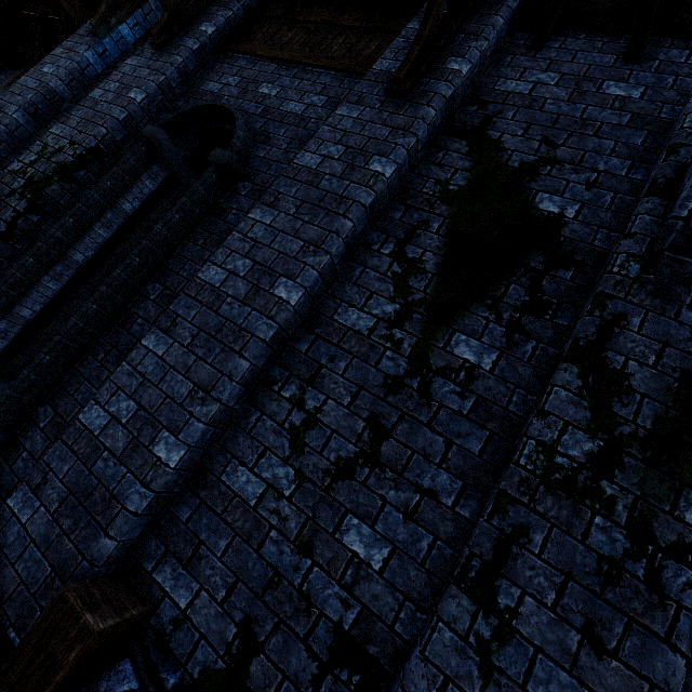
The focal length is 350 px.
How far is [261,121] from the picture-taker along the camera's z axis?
14.1ft

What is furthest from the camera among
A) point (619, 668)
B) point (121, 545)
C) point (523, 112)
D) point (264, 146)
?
point (264, 146)

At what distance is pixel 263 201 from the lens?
130 inches

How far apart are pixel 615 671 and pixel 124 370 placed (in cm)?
358

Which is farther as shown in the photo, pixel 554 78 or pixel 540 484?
pixel 554 78

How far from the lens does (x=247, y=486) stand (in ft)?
8.45

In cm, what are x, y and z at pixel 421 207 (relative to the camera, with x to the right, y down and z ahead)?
(71, -131, 327)

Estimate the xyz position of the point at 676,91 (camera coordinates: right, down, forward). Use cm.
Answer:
(304, -234, 318)

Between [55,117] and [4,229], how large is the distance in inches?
105

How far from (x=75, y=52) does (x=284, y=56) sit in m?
3.71

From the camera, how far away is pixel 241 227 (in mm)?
3236

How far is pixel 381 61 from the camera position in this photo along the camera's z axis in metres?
3.80

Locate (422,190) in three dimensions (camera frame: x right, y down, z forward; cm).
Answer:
(74, -150, 334)

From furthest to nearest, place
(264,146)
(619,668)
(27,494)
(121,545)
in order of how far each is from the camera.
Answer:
(264,146) → (27,494) → (121,545) → (619,668)

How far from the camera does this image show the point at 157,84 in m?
4.70

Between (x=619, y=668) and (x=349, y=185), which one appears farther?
(x=349, y=185)

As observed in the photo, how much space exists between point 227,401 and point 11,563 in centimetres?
180

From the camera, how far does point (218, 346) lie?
9.07 ft

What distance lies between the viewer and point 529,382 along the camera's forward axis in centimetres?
246

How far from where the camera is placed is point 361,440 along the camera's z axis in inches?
99.8

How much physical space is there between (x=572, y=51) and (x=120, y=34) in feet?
22.3

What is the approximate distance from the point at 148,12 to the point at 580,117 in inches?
280

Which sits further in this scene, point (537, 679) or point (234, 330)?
point (234, 330)
